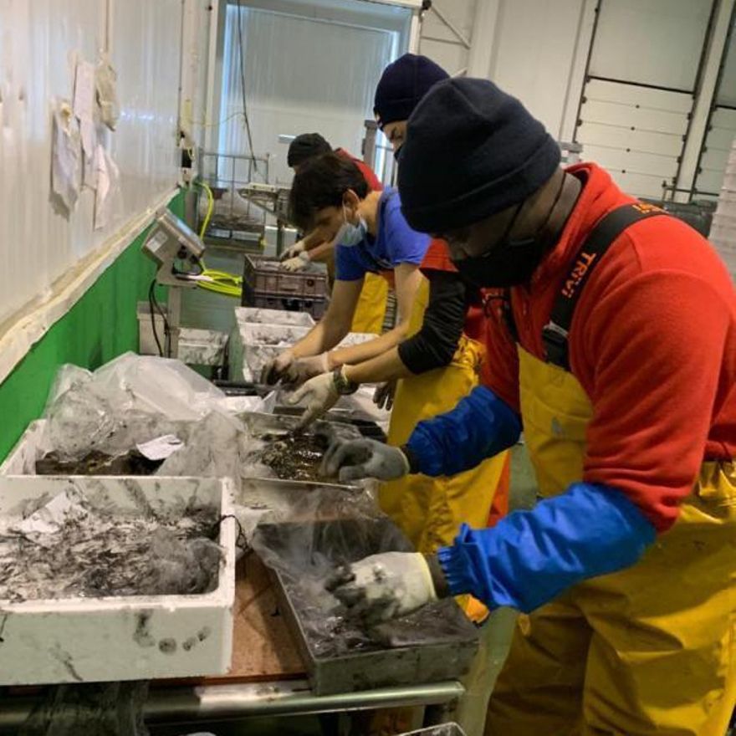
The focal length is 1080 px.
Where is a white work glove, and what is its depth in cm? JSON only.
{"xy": [384, 585], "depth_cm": 176.6}
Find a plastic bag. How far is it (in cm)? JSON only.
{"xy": [124, 405], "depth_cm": 247.3}
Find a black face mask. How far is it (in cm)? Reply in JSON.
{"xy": [508, 257], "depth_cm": 187.5}
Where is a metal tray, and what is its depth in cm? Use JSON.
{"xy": [388, 642], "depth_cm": 182.3}
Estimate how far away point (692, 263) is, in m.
1.72
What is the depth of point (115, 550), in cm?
179.7
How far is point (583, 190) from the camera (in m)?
1.89
